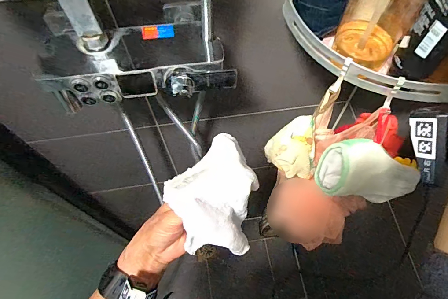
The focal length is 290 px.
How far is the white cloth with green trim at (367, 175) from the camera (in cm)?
44.6
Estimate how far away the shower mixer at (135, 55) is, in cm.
39.4
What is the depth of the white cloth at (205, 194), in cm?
35.0
